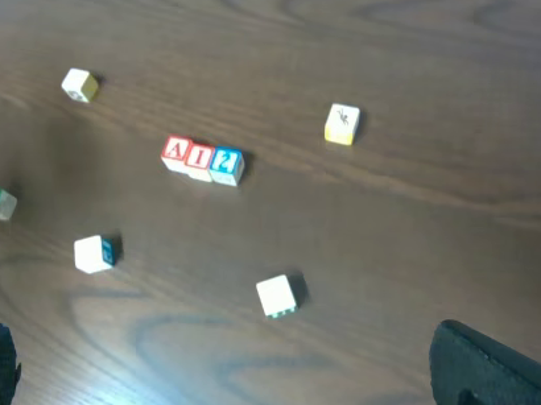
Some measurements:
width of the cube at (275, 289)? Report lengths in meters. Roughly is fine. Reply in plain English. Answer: The cube at (275, 289) is roughly 0.03 meters across.
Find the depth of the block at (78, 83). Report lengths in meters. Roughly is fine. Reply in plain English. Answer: Judging by eye, the block at (78, 83) is 0.57 meters from the camera.
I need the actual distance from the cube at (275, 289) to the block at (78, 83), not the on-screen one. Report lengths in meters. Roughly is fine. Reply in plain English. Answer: The segment joining the cube at (275, 289) and the block at (78, 83) has a length of 0.38 meters.
